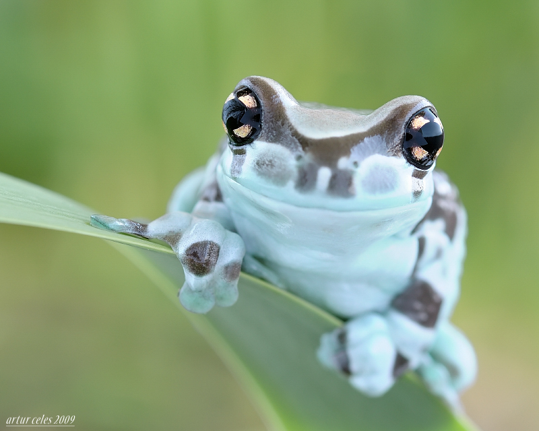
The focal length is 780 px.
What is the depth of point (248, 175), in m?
0.072
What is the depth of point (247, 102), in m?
0.074
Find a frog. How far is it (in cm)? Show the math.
Position in the image: (330, 229)
Endpoints: (219, 149), (476, 359)
Size in pixels = √((476 - 219)² + (359 - 149)²) = 332 px
True size ≈ 3.3 cm
Depth = focal length · true size / size in pixels = 780 · 3.3 / 332 = 7.8 cm
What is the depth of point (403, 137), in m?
0.073
